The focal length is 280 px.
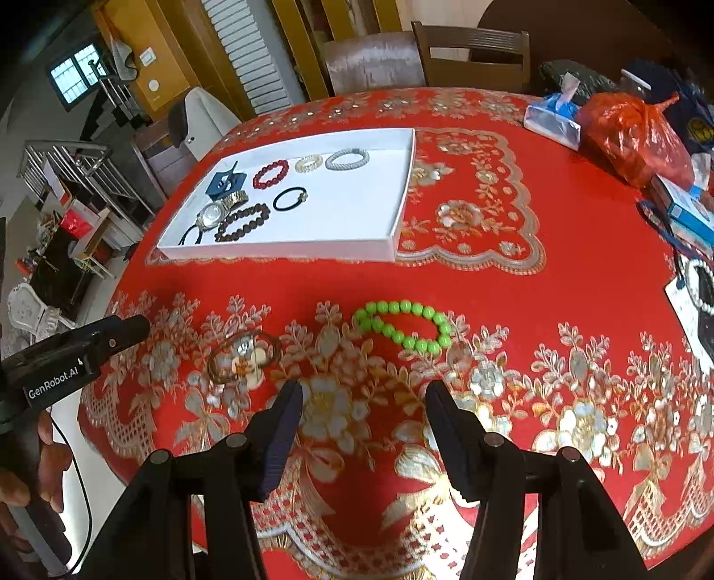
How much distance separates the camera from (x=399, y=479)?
0.16 metres

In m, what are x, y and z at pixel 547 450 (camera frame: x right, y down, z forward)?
(0.134, 0.096, 0.145)

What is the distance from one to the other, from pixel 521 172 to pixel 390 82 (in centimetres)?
81.4

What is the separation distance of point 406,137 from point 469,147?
0.298ft

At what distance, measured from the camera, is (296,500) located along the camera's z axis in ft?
0.55

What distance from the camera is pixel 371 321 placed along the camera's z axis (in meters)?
0.21

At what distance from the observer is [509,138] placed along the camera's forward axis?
31.0cm

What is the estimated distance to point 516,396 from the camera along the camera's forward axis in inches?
6.68

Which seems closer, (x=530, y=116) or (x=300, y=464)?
(x=300, y=464)

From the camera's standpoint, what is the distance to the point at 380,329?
0.692ft

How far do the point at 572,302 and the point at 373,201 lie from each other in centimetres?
22.7

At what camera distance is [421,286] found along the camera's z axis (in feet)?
0.74

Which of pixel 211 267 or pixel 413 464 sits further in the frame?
pixel 211 267

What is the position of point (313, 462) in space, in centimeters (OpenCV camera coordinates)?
(-3.5, 10.7, 18.0)

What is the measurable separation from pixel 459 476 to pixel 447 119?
19.41 inches

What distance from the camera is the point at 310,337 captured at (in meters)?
0.23

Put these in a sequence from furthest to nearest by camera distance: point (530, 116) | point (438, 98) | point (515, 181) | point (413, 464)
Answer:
point (438, 98) → point (530, 116) → point (515, 181) → point (413, 464)

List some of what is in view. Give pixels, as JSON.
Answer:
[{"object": "green bead bracelet", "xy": [404, 328]}]
